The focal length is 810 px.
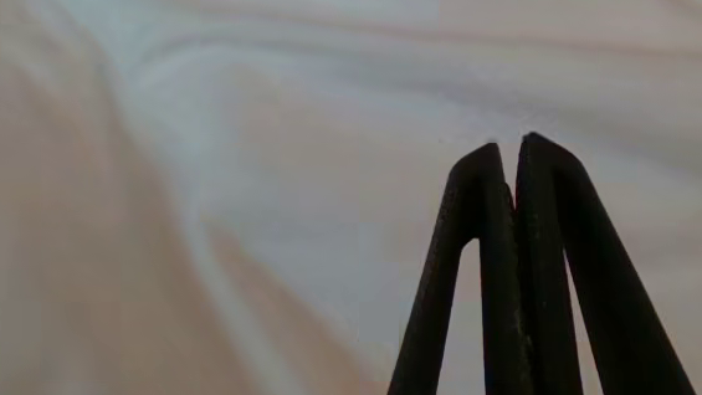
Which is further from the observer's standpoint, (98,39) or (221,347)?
(98,39)

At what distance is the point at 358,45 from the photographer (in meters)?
0.30

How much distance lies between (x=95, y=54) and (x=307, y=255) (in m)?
0.11

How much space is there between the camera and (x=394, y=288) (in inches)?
10.67

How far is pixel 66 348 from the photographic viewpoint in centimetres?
25.9

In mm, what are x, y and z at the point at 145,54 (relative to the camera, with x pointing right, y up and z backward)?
(-72, 51, -302)

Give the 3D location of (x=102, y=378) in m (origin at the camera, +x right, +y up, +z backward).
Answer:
(-0.074, -0.055, -0.256)

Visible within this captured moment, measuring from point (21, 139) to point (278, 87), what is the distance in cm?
8.8

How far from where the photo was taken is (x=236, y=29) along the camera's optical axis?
0.31 meters

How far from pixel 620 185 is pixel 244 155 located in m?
0.14

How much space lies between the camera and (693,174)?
0.29 meters

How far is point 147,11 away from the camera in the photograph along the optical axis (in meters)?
0.31

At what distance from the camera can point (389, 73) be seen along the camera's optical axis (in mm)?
301

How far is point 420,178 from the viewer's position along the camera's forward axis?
285 mm

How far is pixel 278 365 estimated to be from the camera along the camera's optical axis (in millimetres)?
262

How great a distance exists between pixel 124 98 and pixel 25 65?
0.121 feet

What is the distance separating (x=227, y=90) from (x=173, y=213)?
0.163 feet

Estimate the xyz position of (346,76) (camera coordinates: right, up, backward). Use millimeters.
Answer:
(0, 44, -300)

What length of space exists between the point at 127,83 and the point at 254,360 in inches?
4.30

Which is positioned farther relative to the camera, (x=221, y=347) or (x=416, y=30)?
(x=416, y=30)

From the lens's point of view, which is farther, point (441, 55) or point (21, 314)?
point (441, 55)
